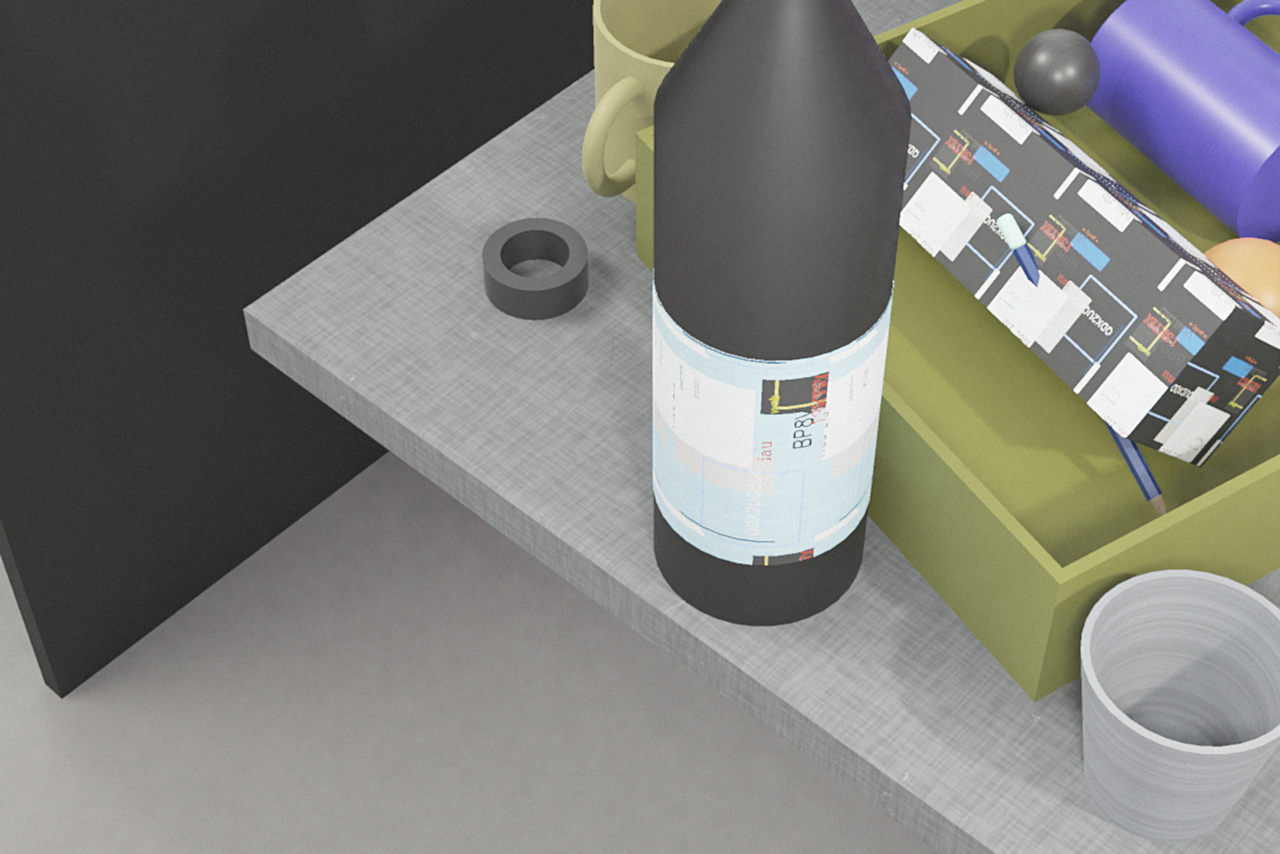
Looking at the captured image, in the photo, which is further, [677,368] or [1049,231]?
[1049,231]

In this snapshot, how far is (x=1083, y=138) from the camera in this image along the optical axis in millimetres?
1095

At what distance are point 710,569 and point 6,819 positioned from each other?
838 mm

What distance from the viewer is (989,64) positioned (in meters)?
1.086

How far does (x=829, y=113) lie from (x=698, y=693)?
938mm

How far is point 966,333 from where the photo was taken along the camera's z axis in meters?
1.005

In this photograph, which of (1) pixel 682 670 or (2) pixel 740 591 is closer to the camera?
(2) pixel 740 591

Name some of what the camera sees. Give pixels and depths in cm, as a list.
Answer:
- cup (1181, 690): 85.1 cm
- box (1092, 257): 91.6 cm

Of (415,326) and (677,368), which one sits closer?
(677,368)

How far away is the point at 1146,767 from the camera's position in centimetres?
78.6

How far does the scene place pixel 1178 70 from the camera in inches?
40.37

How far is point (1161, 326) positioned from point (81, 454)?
2.742 feet

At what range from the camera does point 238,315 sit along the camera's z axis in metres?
1.536

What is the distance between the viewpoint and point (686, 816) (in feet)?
5.051

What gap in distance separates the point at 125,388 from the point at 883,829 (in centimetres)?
59.8

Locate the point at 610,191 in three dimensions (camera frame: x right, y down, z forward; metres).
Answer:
(-0.014, -0.110, 1.033)

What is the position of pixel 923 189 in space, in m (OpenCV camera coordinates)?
(0.125, -0.105, 0.977)

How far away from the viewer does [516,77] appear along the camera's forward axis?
5.379 ft
